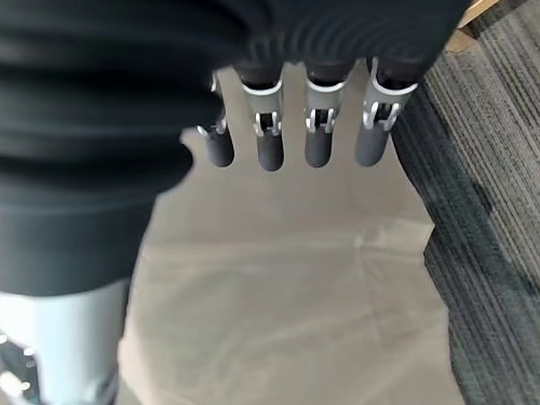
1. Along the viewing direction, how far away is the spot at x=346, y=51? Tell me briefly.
Roughly 8.3 centimetres from the viewpoint.
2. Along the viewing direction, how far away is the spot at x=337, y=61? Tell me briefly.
Roughly 8.6 centimetres from the viewpoint.
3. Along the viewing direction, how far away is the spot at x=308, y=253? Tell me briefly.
Roughly 35.4 centimetres from the viewpoint.
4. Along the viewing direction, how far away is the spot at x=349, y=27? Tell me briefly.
Roughly 7.5 centimetres from the viewpoint.
